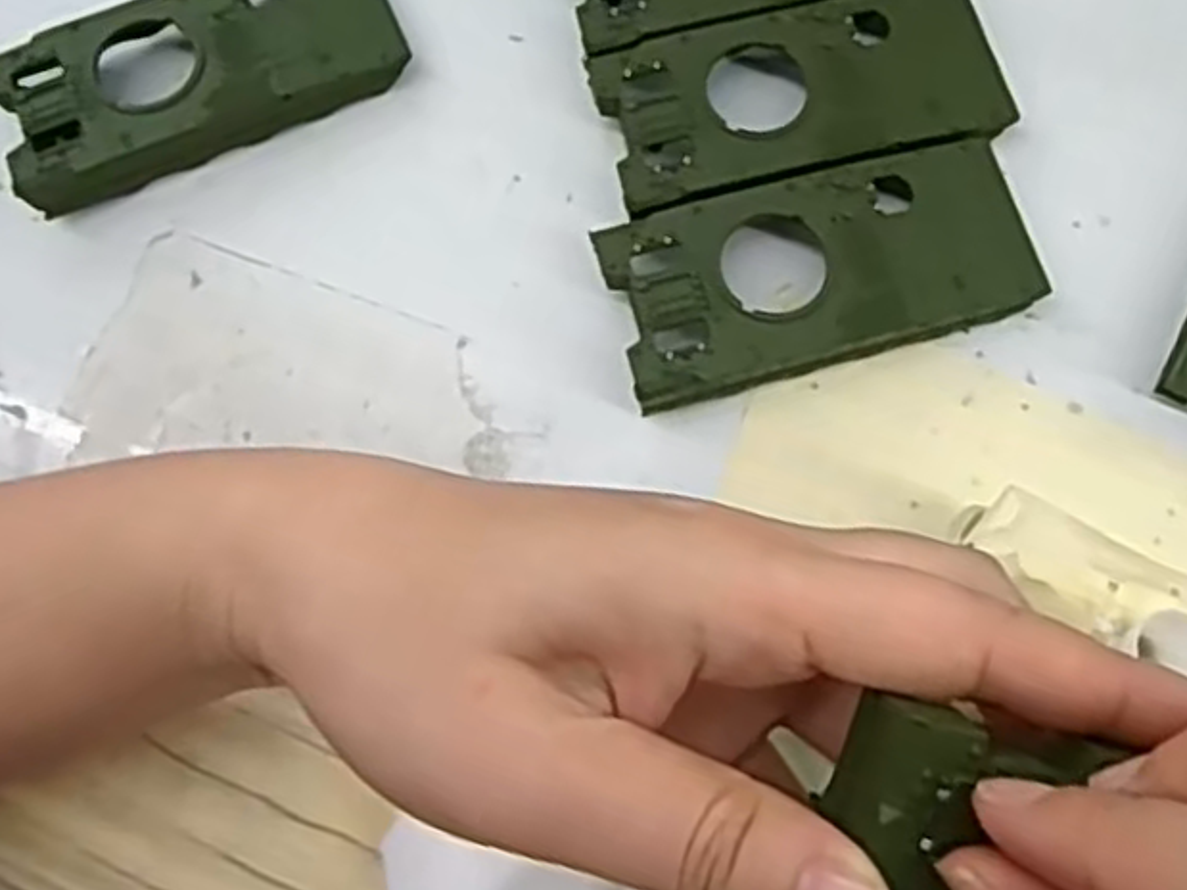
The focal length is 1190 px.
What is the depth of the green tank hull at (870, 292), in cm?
29.6
